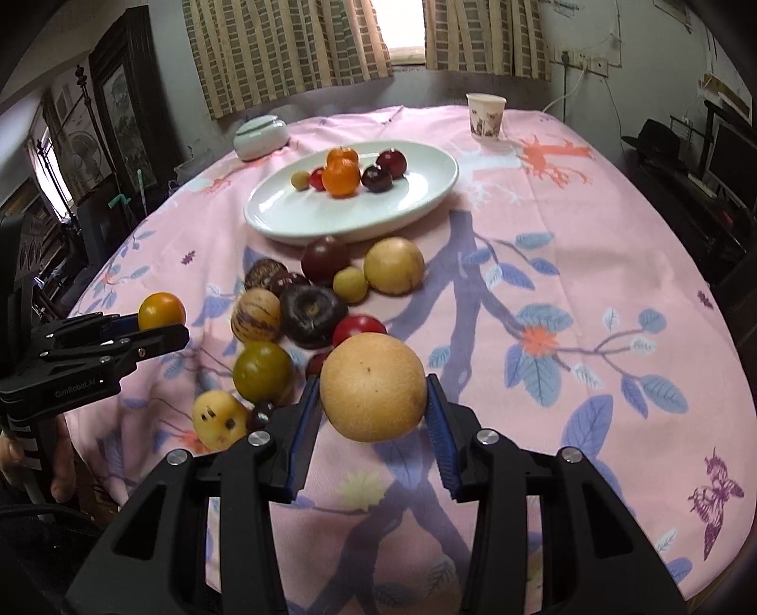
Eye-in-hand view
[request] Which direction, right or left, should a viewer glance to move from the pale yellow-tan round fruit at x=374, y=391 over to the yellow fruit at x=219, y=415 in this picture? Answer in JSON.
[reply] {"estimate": "left"}
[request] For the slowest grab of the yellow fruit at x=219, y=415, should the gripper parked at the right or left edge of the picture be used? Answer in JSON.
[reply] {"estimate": "right"}
